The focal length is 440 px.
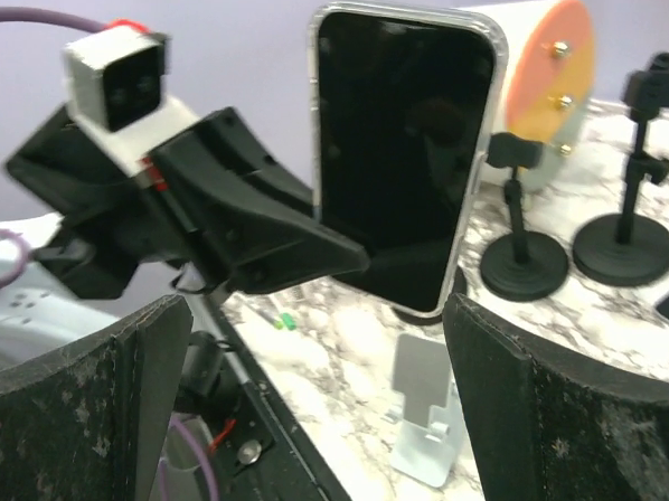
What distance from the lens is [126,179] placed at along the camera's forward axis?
267 mm

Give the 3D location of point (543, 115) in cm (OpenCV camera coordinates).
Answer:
(26.7, -17.3, 55.8)

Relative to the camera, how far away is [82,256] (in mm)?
322

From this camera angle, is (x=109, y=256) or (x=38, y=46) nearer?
(x=109, y=256)

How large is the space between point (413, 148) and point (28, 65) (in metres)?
0.598

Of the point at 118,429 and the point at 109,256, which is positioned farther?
the point at 109,256

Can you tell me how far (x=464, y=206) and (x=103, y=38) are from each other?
0.190 metres

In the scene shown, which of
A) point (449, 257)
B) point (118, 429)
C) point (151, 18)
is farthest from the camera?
point (151, 18)

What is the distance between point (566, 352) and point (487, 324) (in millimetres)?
21

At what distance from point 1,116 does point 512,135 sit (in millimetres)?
625

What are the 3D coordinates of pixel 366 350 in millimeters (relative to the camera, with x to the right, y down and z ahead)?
(43, 136, 596)

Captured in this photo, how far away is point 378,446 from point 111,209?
1.278 feet

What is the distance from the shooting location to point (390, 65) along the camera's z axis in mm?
160

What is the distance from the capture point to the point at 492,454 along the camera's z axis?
0.342 ft

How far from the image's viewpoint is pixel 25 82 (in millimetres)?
555

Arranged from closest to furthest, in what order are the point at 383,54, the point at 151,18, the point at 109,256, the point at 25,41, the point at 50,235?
the point at 383,54
the point at 109,256
the point at 50,235
the point at 25,41
the point at 151,18

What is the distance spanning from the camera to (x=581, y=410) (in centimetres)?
6.6

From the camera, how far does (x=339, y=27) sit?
0.159m

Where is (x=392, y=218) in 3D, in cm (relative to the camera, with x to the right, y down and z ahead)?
(2.7, -1.5, 20.4)

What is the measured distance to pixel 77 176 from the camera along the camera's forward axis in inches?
10.56

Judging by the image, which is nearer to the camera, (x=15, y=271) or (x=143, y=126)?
(x=143, y=126)

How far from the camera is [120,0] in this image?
0.574 meters

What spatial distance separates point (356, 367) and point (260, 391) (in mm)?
144
